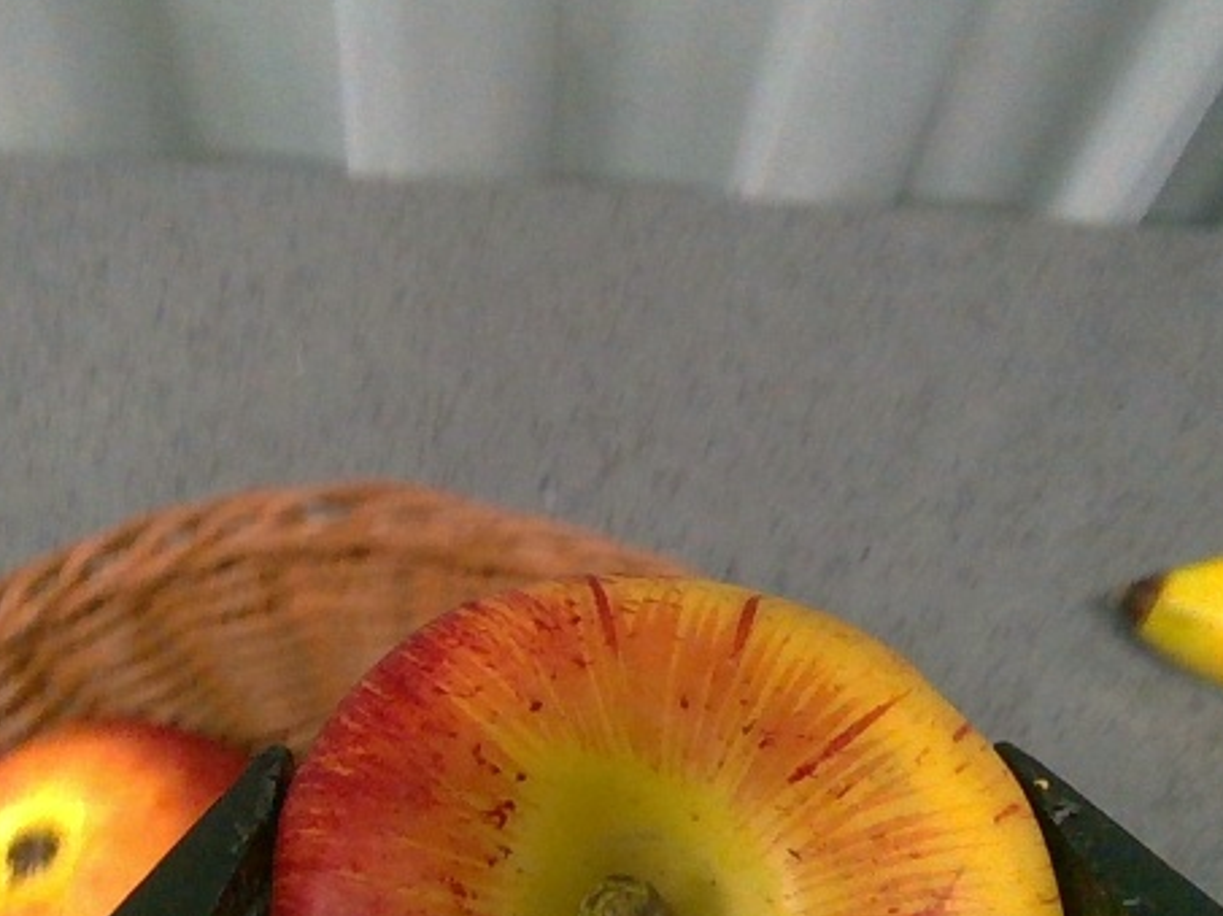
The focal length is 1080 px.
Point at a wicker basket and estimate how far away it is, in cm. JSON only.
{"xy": [228, 617], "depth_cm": 21.9}
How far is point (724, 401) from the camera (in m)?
0.333
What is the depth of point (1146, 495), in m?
0.320
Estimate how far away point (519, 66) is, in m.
0.373
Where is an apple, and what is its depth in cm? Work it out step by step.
Location: (660, 882)
Edges: (276, 875), (1051, 875)
Apparent span = 1051 − 276 = 775 px
Physical span ≈ 5.7 cm
Depth = focal length × physical span ÷ apparent span = 1080 × 5.7 ÷ 775 = 7.9 cm
